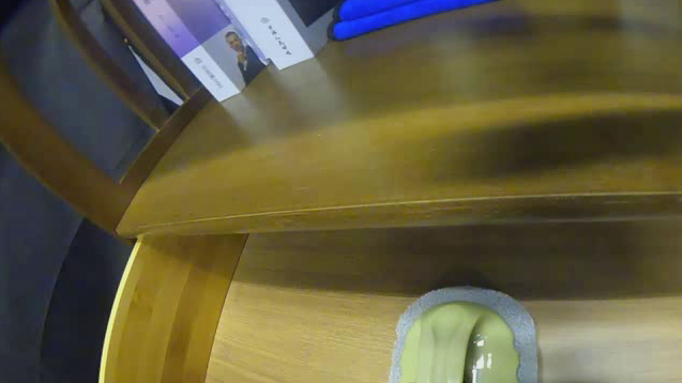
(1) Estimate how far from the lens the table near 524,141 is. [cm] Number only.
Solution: 9.2
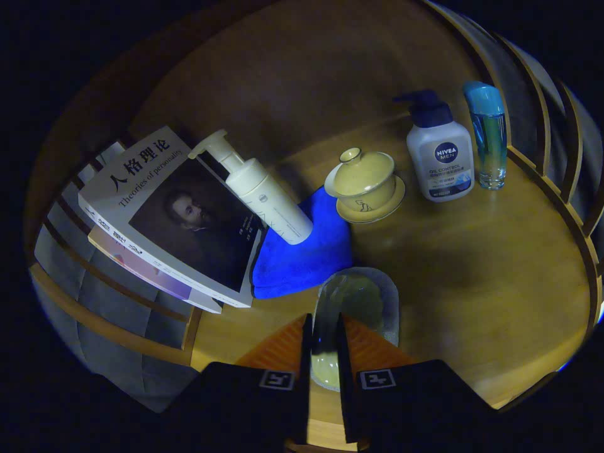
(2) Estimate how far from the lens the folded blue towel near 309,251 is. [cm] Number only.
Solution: 22.7
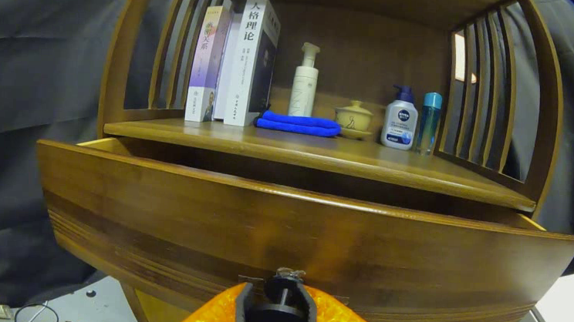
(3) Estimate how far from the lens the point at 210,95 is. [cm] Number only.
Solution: 38.3
